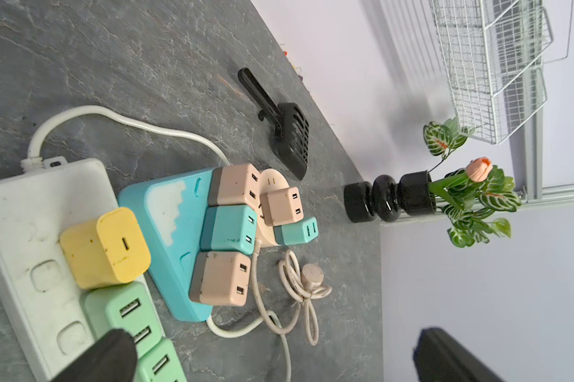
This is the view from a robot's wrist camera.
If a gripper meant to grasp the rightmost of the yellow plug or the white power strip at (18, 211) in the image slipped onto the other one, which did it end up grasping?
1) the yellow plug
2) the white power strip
2)
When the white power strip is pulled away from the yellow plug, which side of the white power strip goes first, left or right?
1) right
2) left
2)
